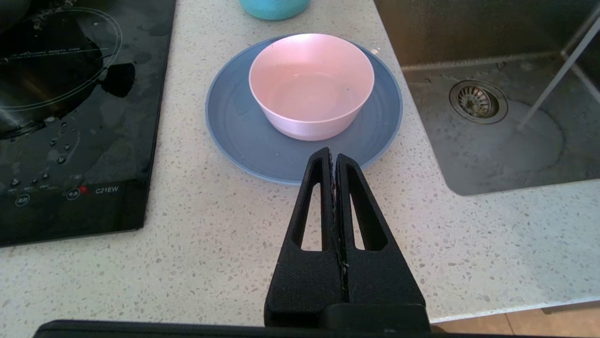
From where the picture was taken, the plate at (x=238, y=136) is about 29.7 centimeters away.
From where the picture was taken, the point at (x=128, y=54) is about 38.0 centimeters away.
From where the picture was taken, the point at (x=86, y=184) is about 28.9 centimeters away.
